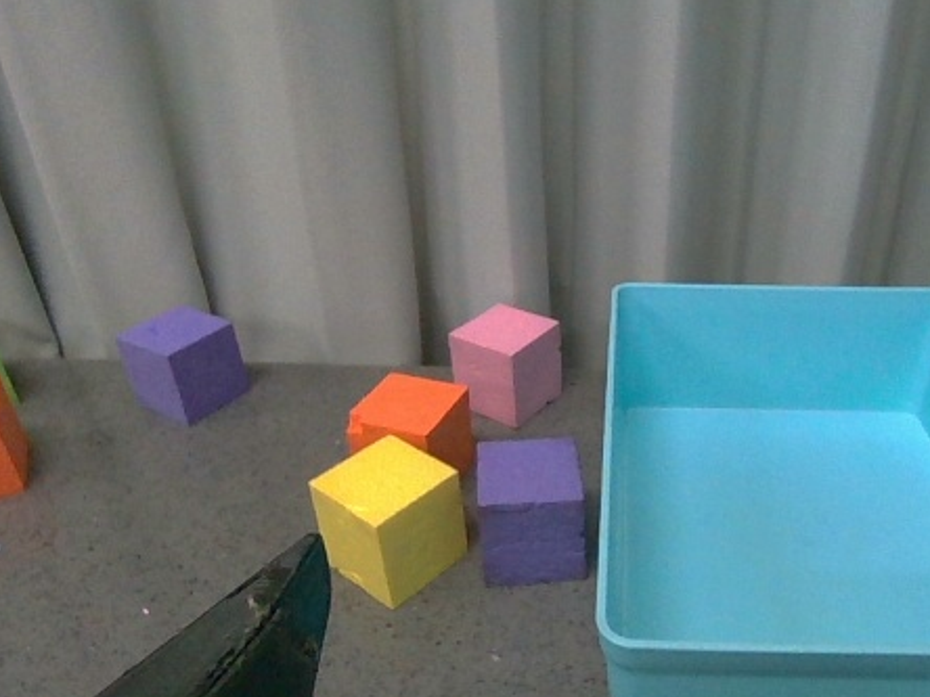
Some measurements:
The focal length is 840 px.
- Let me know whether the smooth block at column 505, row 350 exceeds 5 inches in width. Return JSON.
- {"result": false}
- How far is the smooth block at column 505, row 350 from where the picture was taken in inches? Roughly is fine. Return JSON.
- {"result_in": 23}
